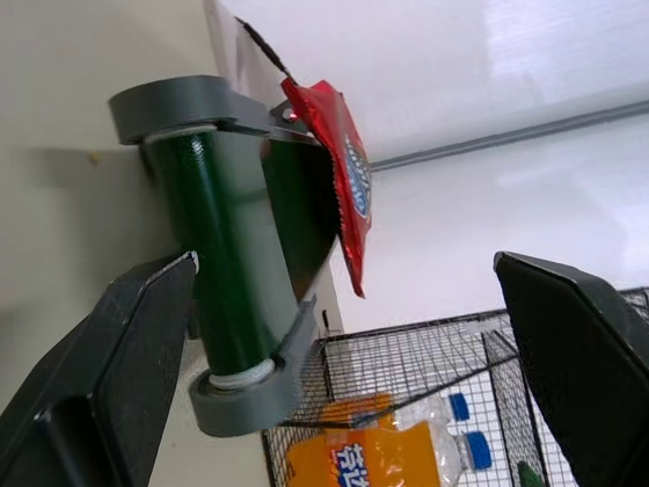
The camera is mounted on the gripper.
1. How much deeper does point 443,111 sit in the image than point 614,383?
781 mm
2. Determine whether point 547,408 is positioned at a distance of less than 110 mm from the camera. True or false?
True
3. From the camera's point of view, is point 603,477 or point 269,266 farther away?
Point 269,266
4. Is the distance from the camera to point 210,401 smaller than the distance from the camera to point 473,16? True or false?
True
